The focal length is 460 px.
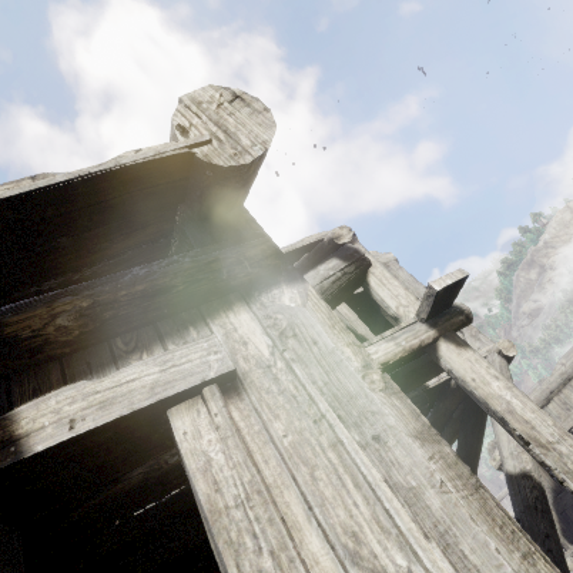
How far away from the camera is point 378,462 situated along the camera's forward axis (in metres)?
1.85

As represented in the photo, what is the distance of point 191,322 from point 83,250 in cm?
97

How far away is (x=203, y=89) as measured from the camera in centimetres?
239

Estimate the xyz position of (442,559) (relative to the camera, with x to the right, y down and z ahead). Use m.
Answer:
(0.51, 0.90, 1.66)

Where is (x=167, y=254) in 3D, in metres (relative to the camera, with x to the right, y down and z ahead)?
(-0.99, -0.27, 3.66)

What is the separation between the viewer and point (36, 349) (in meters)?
2.13

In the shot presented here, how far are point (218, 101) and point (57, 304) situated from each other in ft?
4.42

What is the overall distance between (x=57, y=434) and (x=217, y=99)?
1786mm

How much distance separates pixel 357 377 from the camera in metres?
2.03

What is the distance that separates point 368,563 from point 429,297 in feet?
12.5

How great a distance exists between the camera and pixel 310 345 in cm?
217

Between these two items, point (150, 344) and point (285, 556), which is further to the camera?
point (150, 344)

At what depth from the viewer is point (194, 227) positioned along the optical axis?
2871 millimetres

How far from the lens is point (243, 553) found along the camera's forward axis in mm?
1607

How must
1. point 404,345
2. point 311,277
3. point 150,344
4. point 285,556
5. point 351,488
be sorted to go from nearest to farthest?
point 285,556 < point 351,488 < point 150,344 < point 404,345 < point 311,277

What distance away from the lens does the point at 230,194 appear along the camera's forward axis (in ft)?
8.36

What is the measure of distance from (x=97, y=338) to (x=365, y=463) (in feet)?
4.47

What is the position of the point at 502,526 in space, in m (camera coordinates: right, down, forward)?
(0.72, 0.81, 1.70)

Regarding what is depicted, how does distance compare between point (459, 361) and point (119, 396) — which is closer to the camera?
point (119, 396)

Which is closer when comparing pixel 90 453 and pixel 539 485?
pixel 90 453

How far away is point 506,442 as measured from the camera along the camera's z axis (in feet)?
23.4

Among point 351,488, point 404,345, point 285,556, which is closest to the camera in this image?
point 285,556

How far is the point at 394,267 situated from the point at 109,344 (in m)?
7.66
